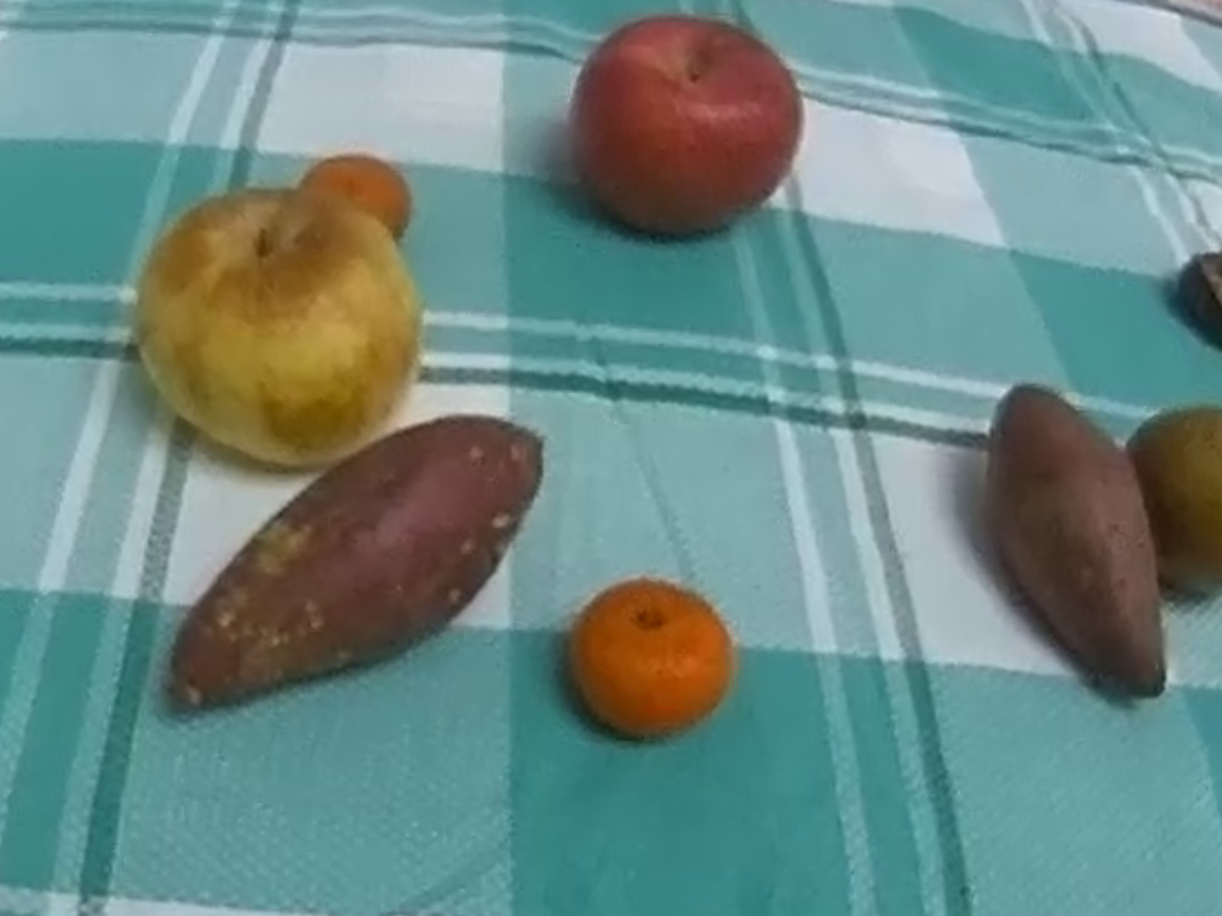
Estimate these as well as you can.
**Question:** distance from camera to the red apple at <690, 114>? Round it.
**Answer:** 36 centimetres

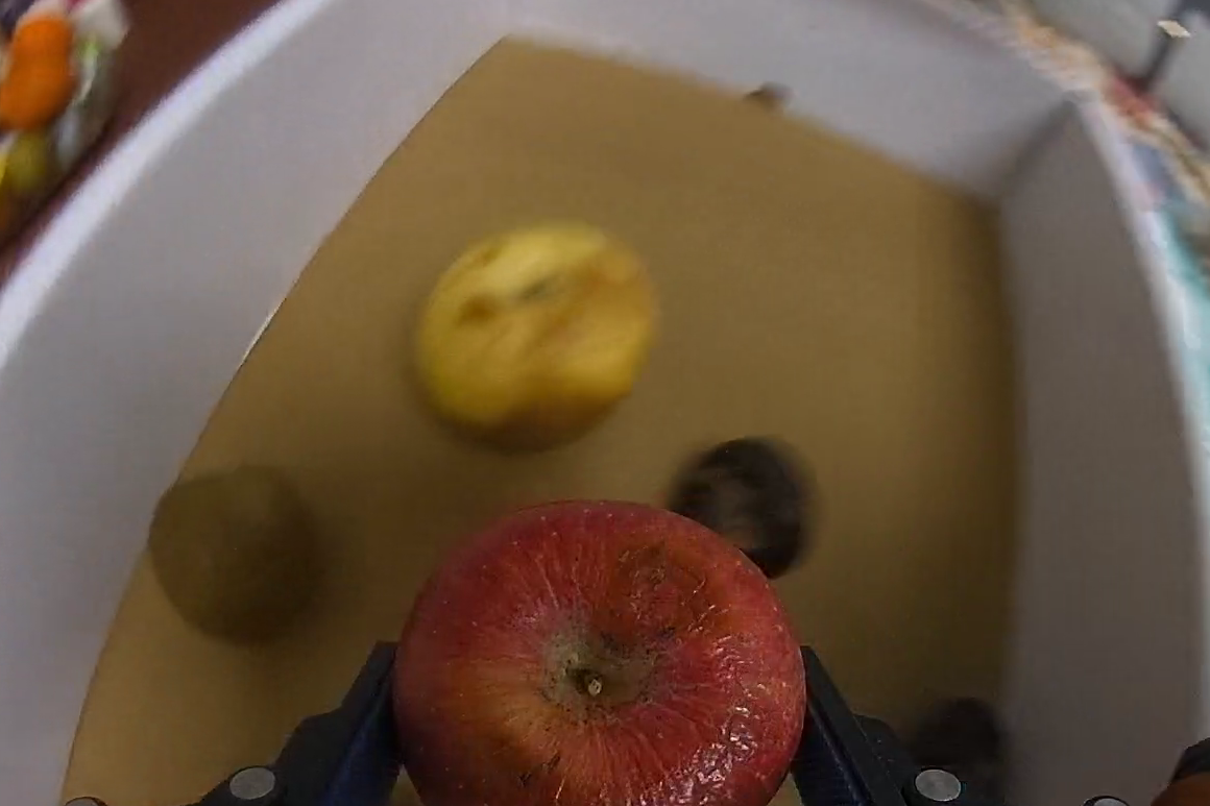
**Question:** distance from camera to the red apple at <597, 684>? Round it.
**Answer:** 9 centimetres

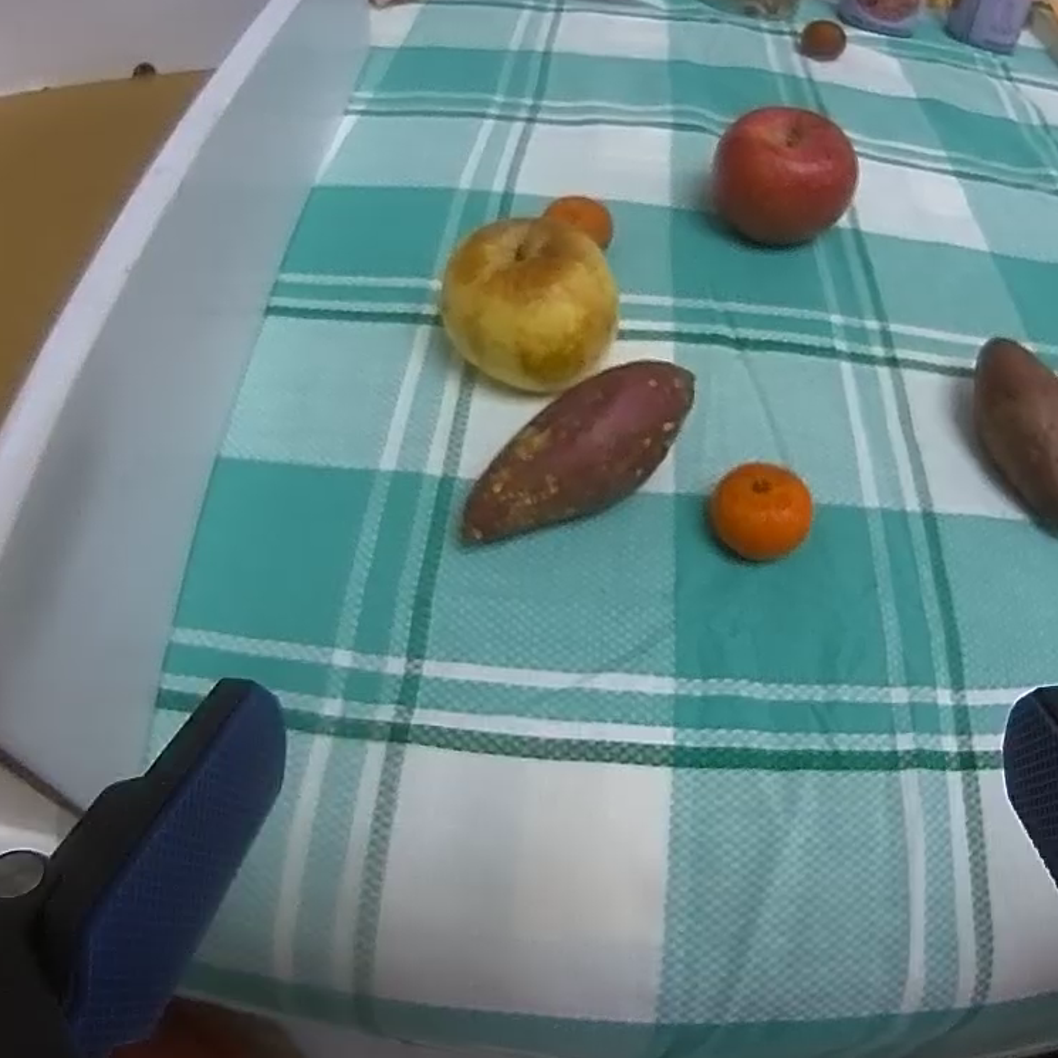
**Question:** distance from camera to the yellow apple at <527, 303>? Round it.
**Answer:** 30 centimetres

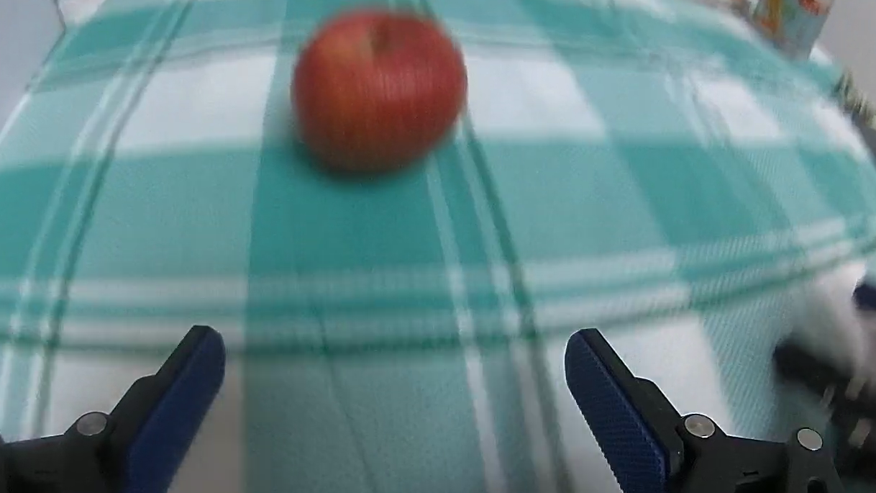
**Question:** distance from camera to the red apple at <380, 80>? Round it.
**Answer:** 15 centimetres

